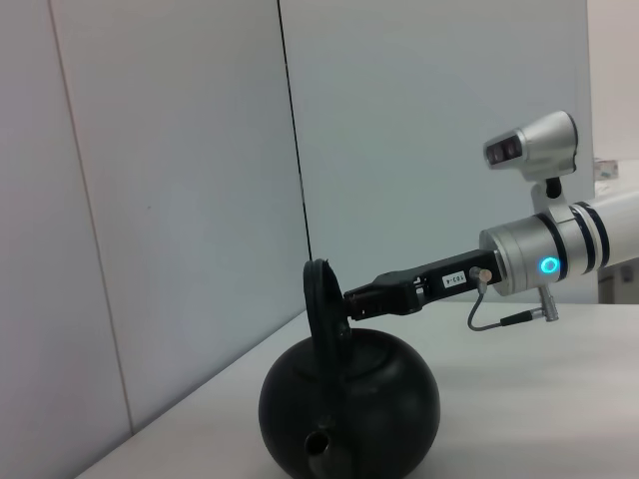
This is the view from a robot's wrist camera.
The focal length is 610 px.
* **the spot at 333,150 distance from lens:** 874 mm
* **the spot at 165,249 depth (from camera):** 648 mm
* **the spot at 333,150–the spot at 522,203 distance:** 268 mm
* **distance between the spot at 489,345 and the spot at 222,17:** 497 mm
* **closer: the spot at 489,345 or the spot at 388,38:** the spot at 489,345
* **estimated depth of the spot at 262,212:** 811 mm
